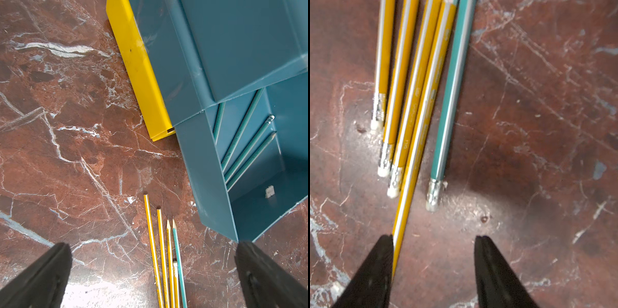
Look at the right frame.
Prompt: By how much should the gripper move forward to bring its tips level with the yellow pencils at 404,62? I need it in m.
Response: 0.048m along the approach axis.

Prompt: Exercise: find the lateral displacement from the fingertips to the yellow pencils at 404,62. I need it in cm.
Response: Around 1.6cm left.

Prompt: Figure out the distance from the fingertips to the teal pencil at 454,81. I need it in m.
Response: Approximately 0.072m.

